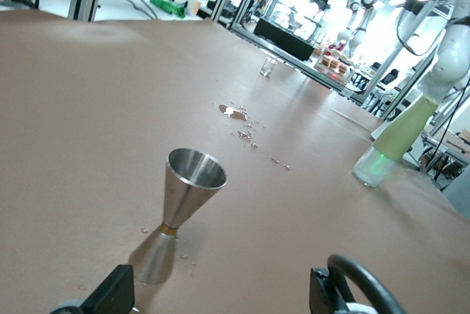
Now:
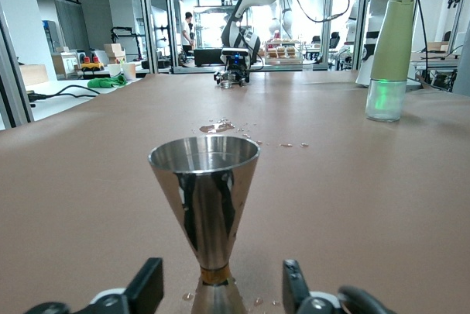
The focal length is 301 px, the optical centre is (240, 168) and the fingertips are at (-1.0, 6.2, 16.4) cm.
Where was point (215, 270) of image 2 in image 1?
[169, 228]
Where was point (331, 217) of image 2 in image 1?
[264, 232]
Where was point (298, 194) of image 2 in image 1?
[255, 204]
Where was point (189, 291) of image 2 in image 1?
[147, 227]
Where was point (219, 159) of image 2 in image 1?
[205, 171]
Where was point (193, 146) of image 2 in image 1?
[195, 156]
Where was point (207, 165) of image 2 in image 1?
[197, 171]
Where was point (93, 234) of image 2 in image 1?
[102, 155]
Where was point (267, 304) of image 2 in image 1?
[188, 261]
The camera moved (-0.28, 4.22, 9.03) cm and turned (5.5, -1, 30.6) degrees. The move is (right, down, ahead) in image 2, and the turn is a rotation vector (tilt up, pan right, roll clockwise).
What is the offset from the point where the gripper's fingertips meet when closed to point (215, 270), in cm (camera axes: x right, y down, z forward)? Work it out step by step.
Match in image 1: (169, 228)
Lens distortion: small
With the camera's turn undone = (169, 228) rotated by (-5.5, 1, -30.6) degrees = (221, 285)
Parallax in y = 285 - 270 = 15 px
Pixels from centre = 285 - 168 = 117 px
Depth = (focal length * move down - pixels from centre * move ahead) / parallax = (301 * 4.22 - 117 * 9.03) / 15 = (1270.22 - 1056.51) / 15 = 213.71 / 15 = 14.2 cm
Right of the camera = (x - centre x) * depth / focal length = (215 - 240) * 14.2 / 301 = -1.2 cm
Down from the camera = (y - centre y) * depth / focal length = (270 - 168) * 14.2 / 301 = 4.8 cm
Offset = (right, down, depth) - fingertips = (-1.2, 4.8, 14.2) - (-1.0, 6.2, 16.4) = (-0.2, -1.4, -2.2) cm
Would the fingertips close on that exact spot? maybe
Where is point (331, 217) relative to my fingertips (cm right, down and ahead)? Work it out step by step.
Match in image 1: (264, 232)
Lens distortion: small
With the camera's turn undone = (264, 232) rotated by (-5.5, 1, -30.6) degrees = (307, 238)
Parallax in x = 307 - 331 = -24 px
Pixels from centre = 307 - 240 = 67 px
Depth = (focal length * move right - pixels from centre * move ahead) / parallax = (301 * (-0.28) - 67 * 9.03) / (-24) = (-84.28 - 605.01) / (-24) = -689.29 / (-24) = 28.7 cm
Right of the camera = (x - centre x) * depth / focal length = (331 - 240) * 28.7 / 301 = 8.7 cm
Down from the camera = (y - centre y) * depth / focal length = (217 - 168) * 28.7 / 301 = 4.7 cm
Offset = (right, down, depth) - fingertips = (8.7, 4.7, 28.7) - (-1.0, 6.2, 16.4) = (9.7, -1.5, 12.3) cm
Would the fingertips close on that exact spot? no
